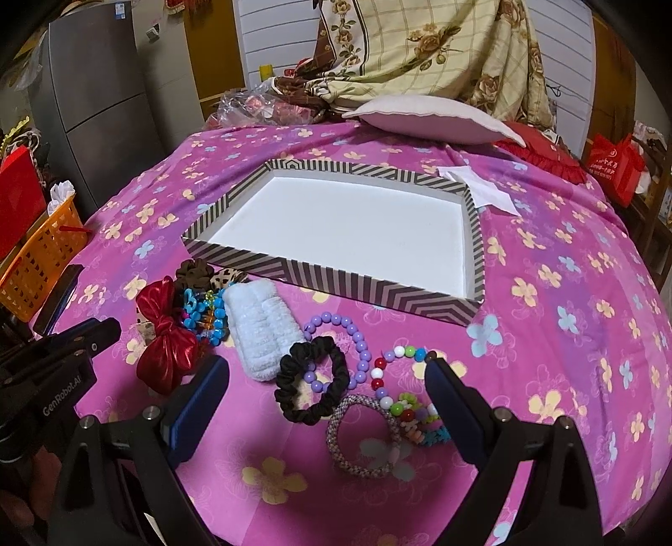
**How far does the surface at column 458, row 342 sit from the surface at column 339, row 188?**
It comes to 0.288 metres.

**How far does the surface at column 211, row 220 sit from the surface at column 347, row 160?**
It comes to 0.294 metres.

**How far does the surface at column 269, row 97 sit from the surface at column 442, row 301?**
It comes to 1.021 metres.

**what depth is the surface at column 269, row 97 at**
The surface at column 269, row 97 sits about 0.797 metres away.

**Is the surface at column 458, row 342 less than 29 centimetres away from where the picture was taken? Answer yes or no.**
yes

